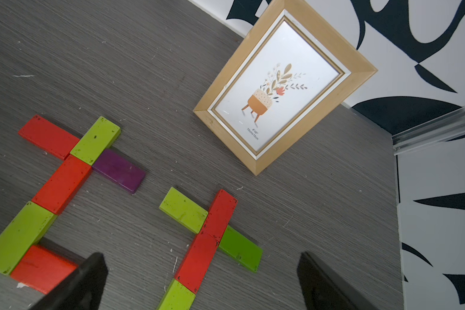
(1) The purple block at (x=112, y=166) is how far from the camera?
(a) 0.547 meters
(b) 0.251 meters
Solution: b
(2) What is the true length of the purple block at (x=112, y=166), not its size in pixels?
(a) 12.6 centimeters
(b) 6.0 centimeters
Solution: b
